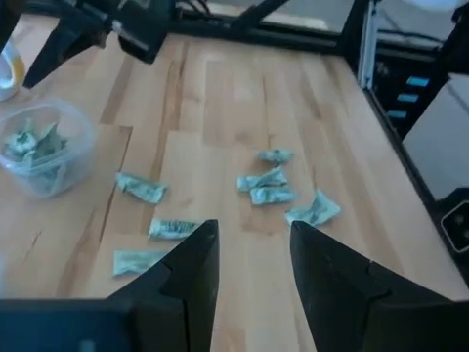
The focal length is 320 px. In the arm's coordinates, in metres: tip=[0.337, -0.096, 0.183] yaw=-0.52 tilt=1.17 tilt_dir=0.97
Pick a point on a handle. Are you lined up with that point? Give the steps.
Handle: at (11, 55)
Spot straight below the gripper: below the picture
Offset right in the picture ≈ -0.230 m
Offset up in the picture ≈ 0.269 m
Picture right, in the arm's axes = (cos(yaw), sin(yaw)) = (cos(-0.52), sin(-0.52)) = (0.868, -0.497)
Picture up, in the arm's axes = (-sin(yaw), cos(yaw)) = (0.497, 0.868)
Move = offset right · picture right + offset up · picture up = -0.230 · (0.868, -0.497) + 0.269 · (0.497, 0.868) = (-0.066, 0.348) m
Goal = tip + move = (0.337, -0.096) + (-0.066, 0.348) = (0.271, 0.252) m
Length of the move = √((-0.066)² + 0.348²) = 0.354 m
Lined up (within 0.02 m)? 0.354 ≥ 0.02, so no
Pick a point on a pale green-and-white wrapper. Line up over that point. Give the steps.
Pale green-and-white wrapper: at (148, 190)
Spot straight below the gripper: below the picture
Offset right in the picture ≈ -0.063 m
Offset up in the picture ≈ 0.161 m
Picture right, in the arm's axes = (cos(yaw), sin(yaw)) = (cos(-0.52), sin(-0.52)) = (0.868, -0.497)
Picture up, in the arm's axes = (-sin(yaw), cos(yaw)) = (0.497, 0.868)
Move = offset right · picture right + offset up · picture up = -0.063 · (0.868, -0.497) + 0.161 · (0.497, 0.868) = (0.025, 0.171) m
Goal = tip + move = (0.337, -0.096) + (0.025, 0.171) = (0.362, 0.075) m
Length of the move = √(0.025² + 0.171²) = 0.173 m
Lined up before moving (within 0.02 m)? 0.173 ≥ 0.02, so no
